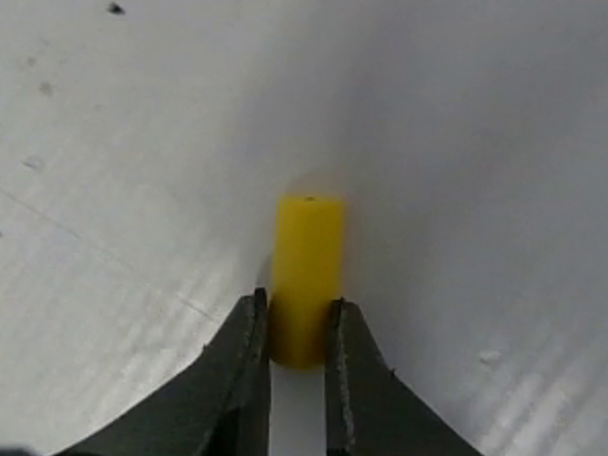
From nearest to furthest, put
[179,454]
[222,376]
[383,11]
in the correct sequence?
[179,454] → [222,376] → [383,11]

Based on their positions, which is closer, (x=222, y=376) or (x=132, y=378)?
(x=222, y=376)

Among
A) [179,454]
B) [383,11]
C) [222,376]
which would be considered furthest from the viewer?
[383,11]

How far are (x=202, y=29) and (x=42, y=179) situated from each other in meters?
0.041

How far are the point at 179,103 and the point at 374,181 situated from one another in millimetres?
38

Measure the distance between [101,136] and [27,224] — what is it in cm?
2.2

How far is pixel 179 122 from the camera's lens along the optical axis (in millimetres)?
148

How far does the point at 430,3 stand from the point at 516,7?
0.050ft

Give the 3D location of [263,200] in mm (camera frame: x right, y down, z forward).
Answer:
(-7, -5, 149)

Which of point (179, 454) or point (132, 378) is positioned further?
point (132, 378)

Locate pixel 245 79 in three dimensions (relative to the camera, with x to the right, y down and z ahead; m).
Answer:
(-0.011, -0.027, 0.146)

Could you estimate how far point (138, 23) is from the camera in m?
0.145

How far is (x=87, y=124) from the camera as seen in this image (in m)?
0.149

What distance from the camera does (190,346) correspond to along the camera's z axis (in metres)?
0.154

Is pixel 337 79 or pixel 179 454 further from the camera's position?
pixel 337 79

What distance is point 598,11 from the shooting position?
0.139m

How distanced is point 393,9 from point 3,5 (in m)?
0.070

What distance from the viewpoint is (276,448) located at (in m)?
0.157

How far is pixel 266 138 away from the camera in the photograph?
0.482ft

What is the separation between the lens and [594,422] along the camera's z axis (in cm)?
15.1

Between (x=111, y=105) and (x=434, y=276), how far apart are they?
0.067m

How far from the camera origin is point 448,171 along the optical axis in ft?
0.478

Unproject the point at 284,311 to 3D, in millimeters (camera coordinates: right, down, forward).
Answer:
(-3, 15, 146)
